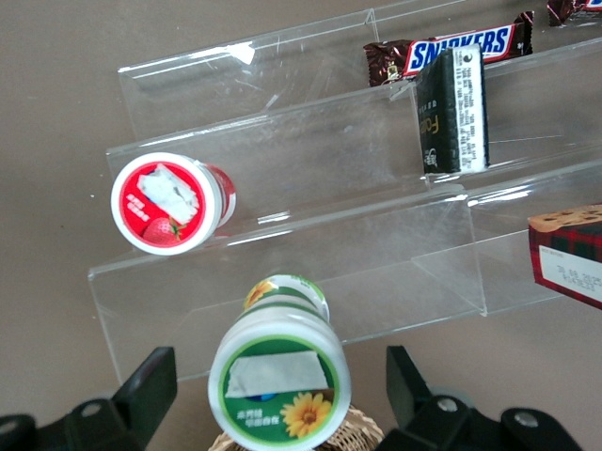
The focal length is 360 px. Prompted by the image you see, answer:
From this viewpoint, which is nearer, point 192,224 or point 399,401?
point 399,401

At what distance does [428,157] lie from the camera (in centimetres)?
24.9

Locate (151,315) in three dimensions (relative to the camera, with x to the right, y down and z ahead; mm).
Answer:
(-92, 53, 215)

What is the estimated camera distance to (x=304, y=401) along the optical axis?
134 mm

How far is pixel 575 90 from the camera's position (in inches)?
13.53

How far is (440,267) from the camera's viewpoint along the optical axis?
0.220 m

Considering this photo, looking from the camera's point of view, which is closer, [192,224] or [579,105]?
[192,224]

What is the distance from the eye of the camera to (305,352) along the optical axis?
132 mm

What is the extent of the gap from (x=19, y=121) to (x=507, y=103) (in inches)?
18.47

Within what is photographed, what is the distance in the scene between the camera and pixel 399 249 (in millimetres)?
218

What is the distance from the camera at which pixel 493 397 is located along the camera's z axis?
0.389 metres

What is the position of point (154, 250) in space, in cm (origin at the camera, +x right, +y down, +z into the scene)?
(-7.9, 1.3, 19.0)

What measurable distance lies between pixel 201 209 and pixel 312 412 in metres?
0.111

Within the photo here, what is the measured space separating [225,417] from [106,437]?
0.059 meters

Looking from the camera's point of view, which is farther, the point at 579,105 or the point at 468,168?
the point at 579,105

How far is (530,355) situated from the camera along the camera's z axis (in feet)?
1.263

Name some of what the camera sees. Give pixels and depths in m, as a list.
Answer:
- dark little box (452,110): 0.215 m
- green gum (279,380): 0.132 m

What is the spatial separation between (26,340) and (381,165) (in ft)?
1.294
